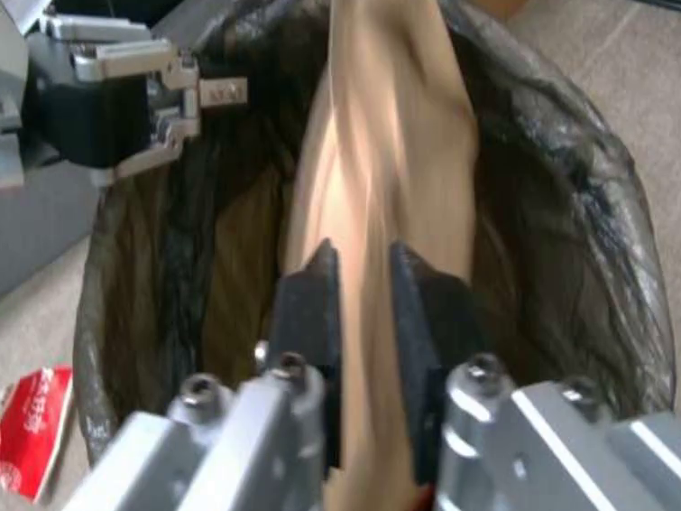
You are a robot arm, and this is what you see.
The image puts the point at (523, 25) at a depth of 840 millimeters.
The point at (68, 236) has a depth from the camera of 877 millimeters.
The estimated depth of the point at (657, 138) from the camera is 630 millimeters.
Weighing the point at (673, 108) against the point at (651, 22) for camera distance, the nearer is the point at (673, 108).
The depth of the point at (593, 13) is 805 millimeters.
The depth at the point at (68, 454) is 637 millimeters.
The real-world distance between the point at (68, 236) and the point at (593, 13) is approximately 1057 millimeters.
